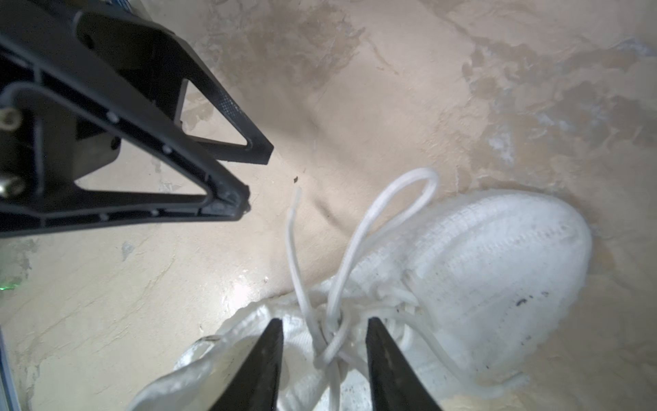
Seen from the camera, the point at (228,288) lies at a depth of 19.6 centimeters.
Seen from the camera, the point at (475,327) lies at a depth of 13.0 centimeters.
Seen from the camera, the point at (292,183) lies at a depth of 20.1 centimeters.
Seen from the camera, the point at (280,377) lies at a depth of 10.4 centimeters.
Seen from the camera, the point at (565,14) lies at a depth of 17.1 centimeters.
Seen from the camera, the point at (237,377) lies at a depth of 6.5 centimeters.
